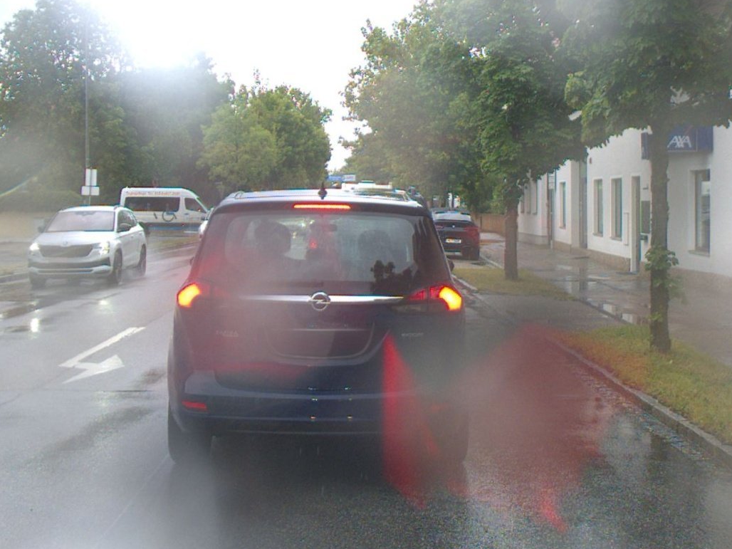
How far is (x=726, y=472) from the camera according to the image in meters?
7.08

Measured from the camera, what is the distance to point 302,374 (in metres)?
6.24

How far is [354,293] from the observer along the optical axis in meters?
6.26

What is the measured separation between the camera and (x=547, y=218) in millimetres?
48967

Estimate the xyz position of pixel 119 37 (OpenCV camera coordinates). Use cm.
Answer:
(-1132, -1037, 5250)

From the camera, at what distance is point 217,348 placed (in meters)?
6.31

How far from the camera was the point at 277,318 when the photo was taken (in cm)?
630

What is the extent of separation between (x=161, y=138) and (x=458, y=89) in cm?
2993

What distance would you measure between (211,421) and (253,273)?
0.79 meters

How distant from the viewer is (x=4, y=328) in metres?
15.2

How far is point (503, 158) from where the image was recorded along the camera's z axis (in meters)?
23.2

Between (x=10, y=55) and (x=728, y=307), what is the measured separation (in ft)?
145

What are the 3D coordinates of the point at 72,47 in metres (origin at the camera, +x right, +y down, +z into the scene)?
(-13.55, -9.99, 52.81)

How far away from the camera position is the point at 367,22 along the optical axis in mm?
53541

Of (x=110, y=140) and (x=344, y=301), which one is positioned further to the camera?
(x=110, y=140)

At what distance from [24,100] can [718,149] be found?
40153mm

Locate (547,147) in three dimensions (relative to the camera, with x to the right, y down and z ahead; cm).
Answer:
(371, -249, 2340)

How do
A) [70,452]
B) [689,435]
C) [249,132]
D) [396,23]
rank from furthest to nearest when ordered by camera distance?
1. [249,132]
2. [396,23]
3. [689,435]
4. [70,452]

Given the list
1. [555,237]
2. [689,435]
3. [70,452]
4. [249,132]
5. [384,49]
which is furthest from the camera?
[249,132]

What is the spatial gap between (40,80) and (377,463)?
4843cm

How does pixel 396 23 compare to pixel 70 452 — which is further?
pixel 396 23

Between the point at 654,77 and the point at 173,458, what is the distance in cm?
675
